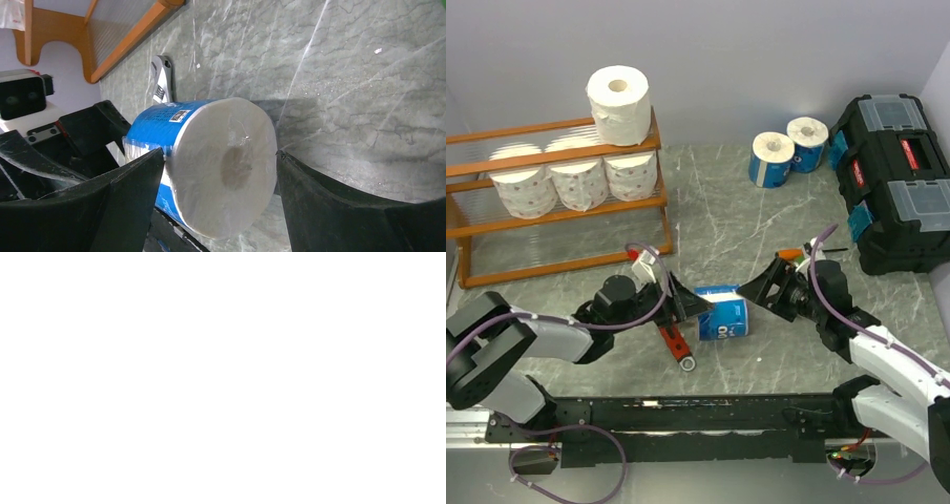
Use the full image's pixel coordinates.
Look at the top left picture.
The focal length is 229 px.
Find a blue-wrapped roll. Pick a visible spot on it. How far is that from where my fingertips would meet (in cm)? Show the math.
Where the fingertips would meet: at (218, 153), depth ≈ 14.9 cm
Blue-wrapped roll: at (221, 158), depth ≈ 16.2 cm
Ahead = object depth - fingertip depth = 16.2 - 14.9 = 1.3 cm
Right of the fingertips ≈ 0.2 cm
Down from the fingertips ≈ 0.5 cm
Straight-line distance = √(ahead² + right² + down²) = √(1.3² + 0.2² + 0.5²) = 1.4 cm
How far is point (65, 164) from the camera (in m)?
0.235
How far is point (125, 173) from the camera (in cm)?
9.8
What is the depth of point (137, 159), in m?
0.121
